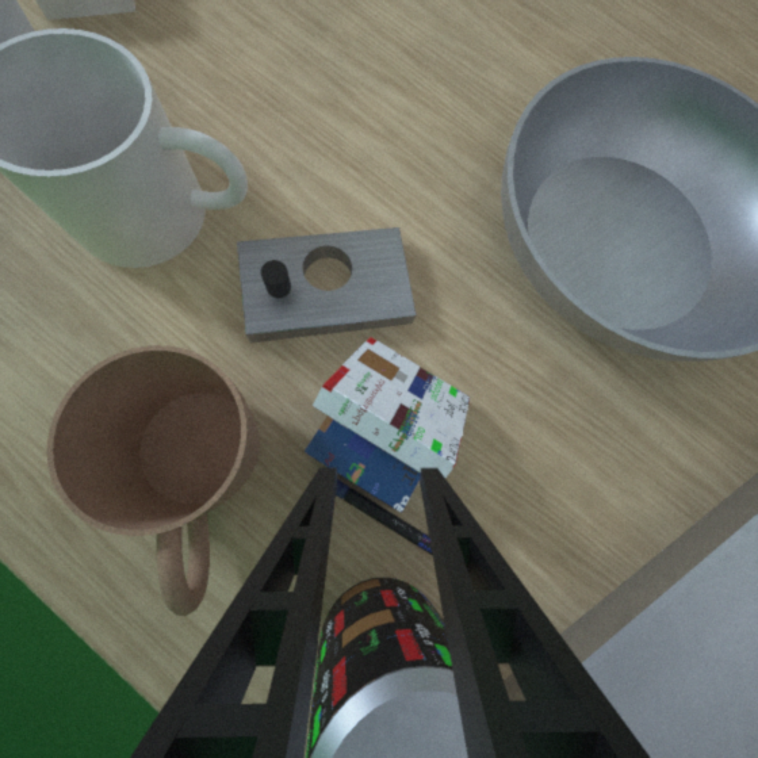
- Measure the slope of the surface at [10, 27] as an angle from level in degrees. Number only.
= 87
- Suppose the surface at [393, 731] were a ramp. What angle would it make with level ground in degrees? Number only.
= 0
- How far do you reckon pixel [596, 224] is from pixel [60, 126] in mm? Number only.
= 339
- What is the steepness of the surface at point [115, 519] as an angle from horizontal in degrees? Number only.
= 87
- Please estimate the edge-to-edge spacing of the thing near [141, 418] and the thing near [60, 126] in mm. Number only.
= 80
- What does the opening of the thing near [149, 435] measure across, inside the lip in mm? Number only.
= 75
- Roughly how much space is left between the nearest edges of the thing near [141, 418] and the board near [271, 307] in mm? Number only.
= 32
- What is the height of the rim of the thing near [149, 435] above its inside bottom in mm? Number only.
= 64
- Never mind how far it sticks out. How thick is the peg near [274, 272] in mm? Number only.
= 15
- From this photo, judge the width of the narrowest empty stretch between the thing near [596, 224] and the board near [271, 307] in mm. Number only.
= 62
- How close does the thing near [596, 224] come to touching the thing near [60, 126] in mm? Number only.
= 146
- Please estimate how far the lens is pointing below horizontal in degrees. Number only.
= 75
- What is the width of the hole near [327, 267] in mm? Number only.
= 31
